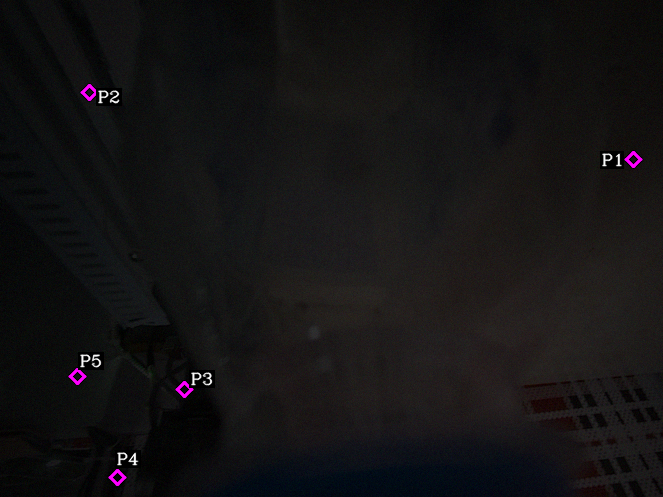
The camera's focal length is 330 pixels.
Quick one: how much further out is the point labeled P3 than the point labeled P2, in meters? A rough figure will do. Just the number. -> 0.10
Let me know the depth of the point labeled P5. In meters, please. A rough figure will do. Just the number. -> 0.38
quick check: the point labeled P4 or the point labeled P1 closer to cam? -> point labeled P1
